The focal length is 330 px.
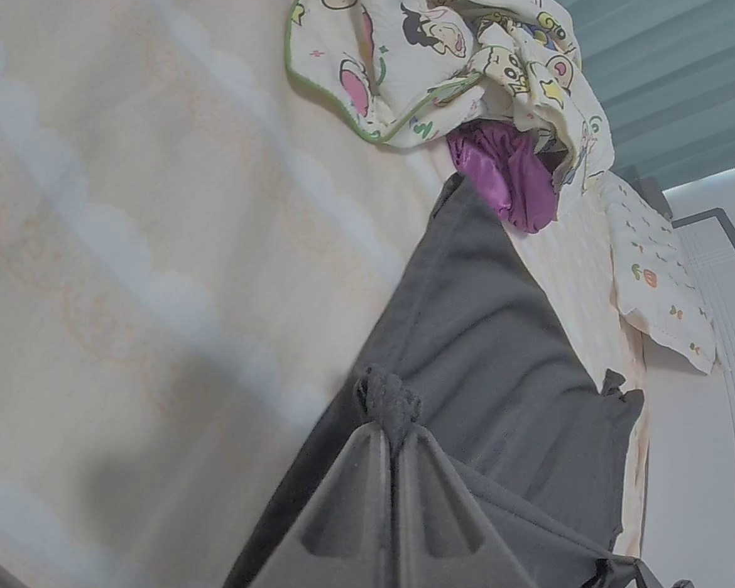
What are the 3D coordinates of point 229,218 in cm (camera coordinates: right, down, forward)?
(-4.8, -2.5, 10.8)

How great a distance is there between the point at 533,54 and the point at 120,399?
0.910 ft

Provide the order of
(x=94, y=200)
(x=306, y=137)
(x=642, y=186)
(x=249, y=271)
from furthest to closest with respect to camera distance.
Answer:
(x=642, y=186) > (x=306, y=137) > (x=249, y=271) > (x=94, y=200)

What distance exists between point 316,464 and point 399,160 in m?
0.16

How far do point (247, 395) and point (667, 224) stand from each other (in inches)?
55.30

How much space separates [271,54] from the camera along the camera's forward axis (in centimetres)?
12.9

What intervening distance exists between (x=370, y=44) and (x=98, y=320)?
7.26 inches

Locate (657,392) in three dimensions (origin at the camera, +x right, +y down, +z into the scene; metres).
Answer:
(0.753, 0.281, 0.656)

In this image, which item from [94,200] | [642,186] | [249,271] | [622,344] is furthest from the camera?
[642,186]

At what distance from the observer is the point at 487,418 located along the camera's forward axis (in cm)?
18.1

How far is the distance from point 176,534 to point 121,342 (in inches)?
2.29

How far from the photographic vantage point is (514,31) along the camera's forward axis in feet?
0.57

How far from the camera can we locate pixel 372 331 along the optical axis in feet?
0.47

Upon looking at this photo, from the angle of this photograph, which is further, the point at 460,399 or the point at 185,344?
the point at 460,399

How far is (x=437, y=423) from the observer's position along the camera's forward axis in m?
0.15

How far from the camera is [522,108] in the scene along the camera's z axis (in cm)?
17.2

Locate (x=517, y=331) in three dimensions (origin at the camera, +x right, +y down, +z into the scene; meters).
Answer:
(0.108, 0.029, 0.223)

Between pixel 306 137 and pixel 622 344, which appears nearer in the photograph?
pixel 306 137

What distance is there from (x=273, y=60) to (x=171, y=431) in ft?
0.51

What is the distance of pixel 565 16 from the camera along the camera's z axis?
0.18 meters

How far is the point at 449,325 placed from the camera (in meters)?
0.17

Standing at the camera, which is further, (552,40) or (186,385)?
(552,40)

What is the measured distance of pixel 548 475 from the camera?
225 mm
